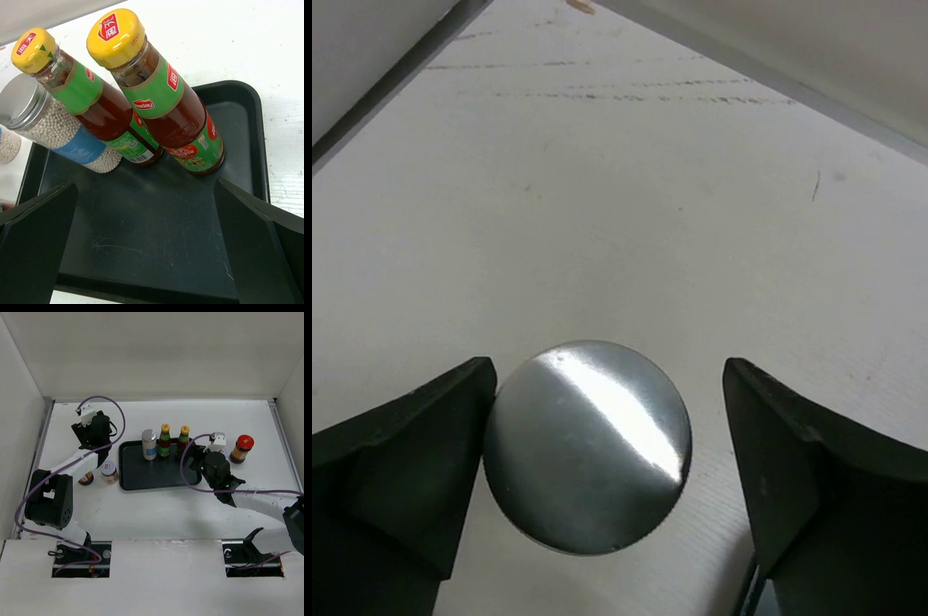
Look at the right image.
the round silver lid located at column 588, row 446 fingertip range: 2.4 cm
